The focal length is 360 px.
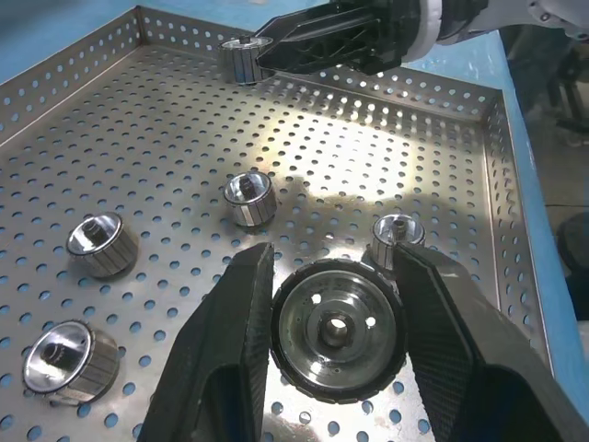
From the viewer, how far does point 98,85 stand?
349 millimetres

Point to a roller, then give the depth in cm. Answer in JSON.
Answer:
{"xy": [335, 330], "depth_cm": 9.1}

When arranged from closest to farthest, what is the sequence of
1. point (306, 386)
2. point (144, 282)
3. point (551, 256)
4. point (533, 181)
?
point (306, 386)
point (144, 282)
point (551, 256)
point (533, 181)

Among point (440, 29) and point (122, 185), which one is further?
point (122, 185)

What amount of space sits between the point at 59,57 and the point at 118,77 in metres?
0.055

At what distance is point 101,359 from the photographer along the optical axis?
17.1cm

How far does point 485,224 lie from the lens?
0.269 metres

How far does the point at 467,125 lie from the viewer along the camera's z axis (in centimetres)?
35.5

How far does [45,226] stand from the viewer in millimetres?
241

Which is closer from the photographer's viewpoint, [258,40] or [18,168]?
[258,40]

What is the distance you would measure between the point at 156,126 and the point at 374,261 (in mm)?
221

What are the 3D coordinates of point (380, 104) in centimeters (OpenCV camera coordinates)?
(8.5, -12.1, 36.2)

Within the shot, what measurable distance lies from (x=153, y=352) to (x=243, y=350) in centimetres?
15.4

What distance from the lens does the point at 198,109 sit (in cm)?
34.1

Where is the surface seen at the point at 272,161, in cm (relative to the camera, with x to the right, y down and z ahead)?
(-1.9, -5.2, 30.0)

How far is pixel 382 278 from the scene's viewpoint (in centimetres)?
9.4

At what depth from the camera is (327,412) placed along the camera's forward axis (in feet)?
0.589

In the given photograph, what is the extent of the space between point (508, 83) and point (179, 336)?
1.504ft
